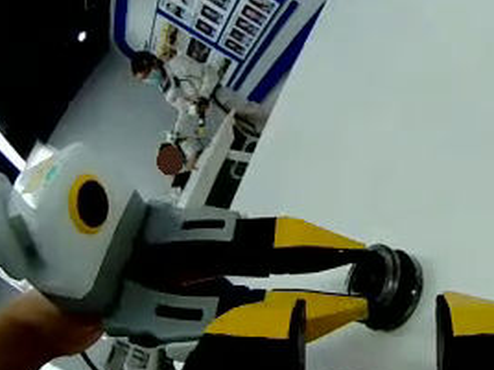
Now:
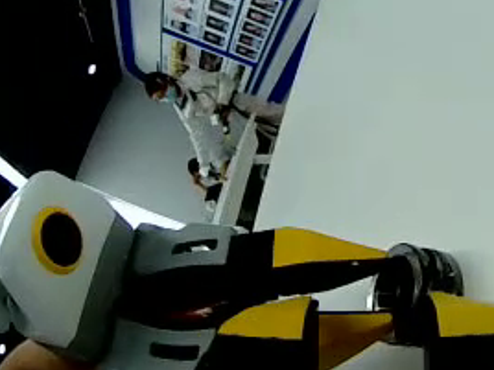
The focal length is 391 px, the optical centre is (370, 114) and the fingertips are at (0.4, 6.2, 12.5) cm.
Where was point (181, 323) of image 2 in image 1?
[186, 289]
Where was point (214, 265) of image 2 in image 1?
[221, 242]
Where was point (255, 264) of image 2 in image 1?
[257, 243]
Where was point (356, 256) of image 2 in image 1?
[342, 246]
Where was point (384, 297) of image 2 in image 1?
[359, 283]
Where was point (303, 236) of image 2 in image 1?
[299, 225]
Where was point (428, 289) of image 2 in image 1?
[398, 284]
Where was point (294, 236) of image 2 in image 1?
[292, 224]
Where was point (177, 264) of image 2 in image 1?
[186, 237]
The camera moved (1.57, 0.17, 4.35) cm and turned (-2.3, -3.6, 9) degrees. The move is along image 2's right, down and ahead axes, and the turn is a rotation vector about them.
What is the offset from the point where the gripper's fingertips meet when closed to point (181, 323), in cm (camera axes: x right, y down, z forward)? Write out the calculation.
In image 1: (186, 289)
Lens distortion: too large to triangulate
Depth: about 14.1 cm
Right of the camera: about -8.4 cm
Down from the camera: about 9.3 cm
From the fingertips = (right, down, depth) - fingertips = (-8.4, 9.3, 14.1) - (0.4, 6.2, 12.5) = (-8.8, 3.1, 1.6) cm
Would the fingertips close on that exact spot? no
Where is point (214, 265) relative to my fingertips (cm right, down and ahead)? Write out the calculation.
In image 1: (221, 242)
Lens distortion: too large to triangulate
Depth: about 14.9 cm
Right of the camera: about -6.7 cm
Down from the camera: about 6.5 cm
From the fingertips = (right, down, depth) - fingertips = (-6.7, 6.5, 14.9) - (0.4, 6.2, 12.5) = (-7.1, 0.3, 2.4) cm
Would the fingertips close on that exact spot? no
